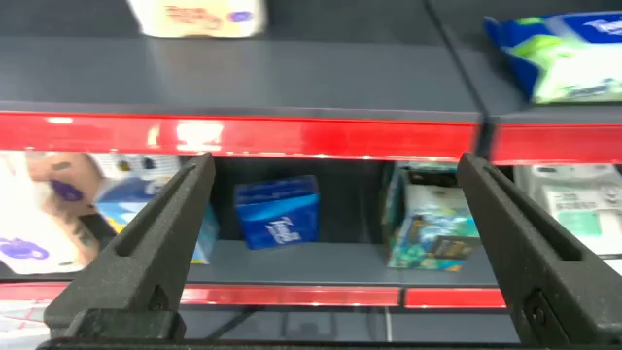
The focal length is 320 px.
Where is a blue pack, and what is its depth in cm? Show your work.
Pixel: (275, 203)
Edges: (239, 218), (317, 207)
Span in the image = √((317 - 239)² + (218 - 207)²) = 79 px
Real span ≈ 13.7 cm
Depth = focal length · real span / span in the image = 320 · 13.7 / 79 = 55.5 cm
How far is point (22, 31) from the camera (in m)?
0.41
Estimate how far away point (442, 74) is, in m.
0.33
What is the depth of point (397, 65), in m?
0.34
